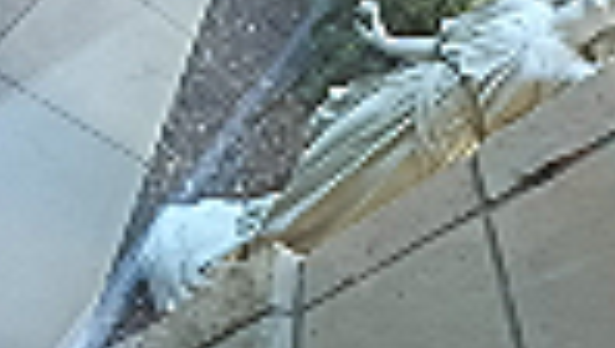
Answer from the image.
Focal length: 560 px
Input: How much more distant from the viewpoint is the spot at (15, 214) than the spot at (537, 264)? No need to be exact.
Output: around 0.9 m
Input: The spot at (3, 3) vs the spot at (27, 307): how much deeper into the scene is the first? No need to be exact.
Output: around 0.4 m
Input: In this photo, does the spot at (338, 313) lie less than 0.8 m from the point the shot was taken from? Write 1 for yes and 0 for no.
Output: 1
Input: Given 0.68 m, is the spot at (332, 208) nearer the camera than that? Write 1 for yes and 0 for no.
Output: 0
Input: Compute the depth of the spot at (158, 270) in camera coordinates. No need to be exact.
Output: around 1.4 m
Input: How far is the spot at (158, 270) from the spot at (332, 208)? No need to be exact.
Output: around 0.5 m
